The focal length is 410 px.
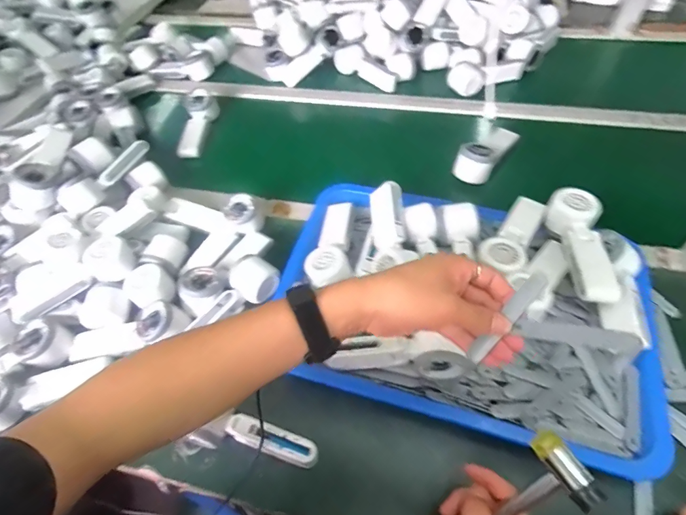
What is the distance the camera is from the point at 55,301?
0.58 meters

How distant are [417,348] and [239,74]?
852 millimetres

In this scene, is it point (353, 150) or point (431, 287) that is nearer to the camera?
point (431, 287)

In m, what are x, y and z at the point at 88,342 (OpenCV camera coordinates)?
(-0.378, 0.125, 0.600)

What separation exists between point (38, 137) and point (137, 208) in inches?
12.38

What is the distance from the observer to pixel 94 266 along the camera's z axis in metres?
0.61

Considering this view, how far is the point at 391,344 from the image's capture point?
0.49 meters

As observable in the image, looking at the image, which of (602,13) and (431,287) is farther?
(602,13)

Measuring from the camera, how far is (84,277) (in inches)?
24.00

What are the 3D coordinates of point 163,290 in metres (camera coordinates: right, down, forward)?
(-0.273, 0.049, 0.614)

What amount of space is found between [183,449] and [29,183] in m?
0.51

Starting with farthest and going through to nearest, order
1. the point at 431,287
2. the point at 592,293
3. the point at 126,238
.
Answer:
1. the point at 126,238
2. the point at 592,293
3. the point at 431,287

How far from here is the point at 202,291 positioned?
57.5cm

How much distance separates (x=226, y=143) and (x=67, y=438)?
0.96m

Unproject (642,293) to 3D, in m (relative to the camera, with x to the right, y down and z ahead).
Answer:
(0.381, 0.044, 0.541)

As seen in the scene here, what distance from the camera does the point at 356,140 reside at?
1.39 m

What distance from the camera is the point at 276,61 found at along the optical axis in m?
0.97

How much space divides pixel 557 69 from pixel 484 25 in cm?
34.6

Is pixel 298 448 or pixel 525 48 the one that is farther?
pixel 525 48

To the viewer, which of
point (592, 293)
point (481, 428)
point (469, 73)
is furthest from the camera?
point (469, 73)

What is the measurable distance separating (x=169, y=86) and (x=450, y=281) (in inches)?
40.52

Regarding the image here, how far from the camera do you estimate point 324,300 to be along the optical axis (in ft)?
1.11

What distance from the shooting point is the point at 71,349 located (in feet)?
1.93
